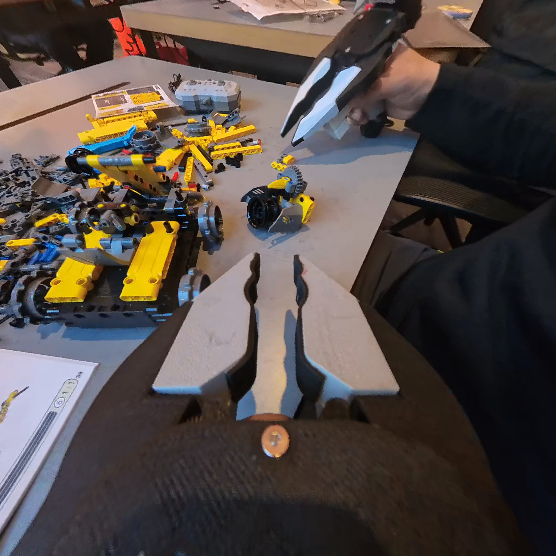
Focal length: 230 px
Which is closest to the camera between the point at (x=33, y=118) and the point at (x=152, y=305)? the point at (x=152, y=305)
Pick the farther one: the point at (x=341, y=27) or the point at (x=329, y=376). the point at (x=341, y=27)
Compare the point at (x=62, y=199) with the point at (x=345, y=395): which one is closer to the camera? the point at (x=345, y=395)
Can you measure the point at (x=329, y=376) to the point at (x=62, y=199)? 0.323 m
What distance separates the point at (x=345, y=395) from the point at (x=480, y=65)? 0.990 m
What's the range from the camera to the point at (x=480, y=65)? 0.633 m
